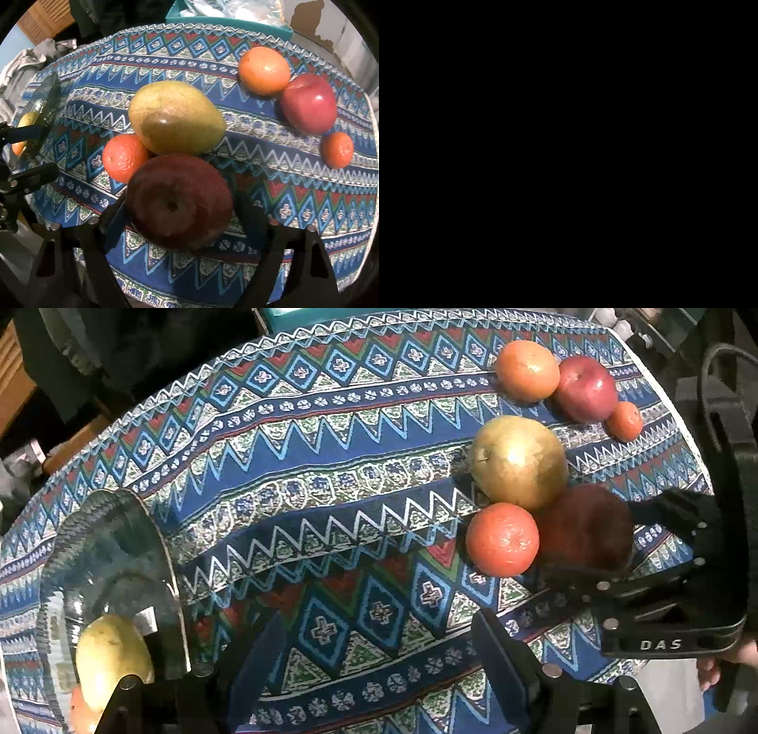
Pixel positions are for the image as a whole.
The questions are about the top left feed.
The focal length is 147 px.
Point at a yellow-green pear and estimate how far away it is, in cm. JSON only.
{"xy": [175, 118], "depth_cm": 9.5}
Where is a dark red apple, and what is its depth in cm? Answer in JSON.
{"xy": [177, 201], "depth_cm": 7.8}
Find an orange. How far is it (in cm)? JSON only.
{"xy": [125, 159], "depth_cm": 10.8}
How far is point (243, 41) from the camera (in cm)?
16.5
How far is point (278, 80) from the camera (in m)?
0.115
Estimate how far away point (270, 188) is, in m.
0.126
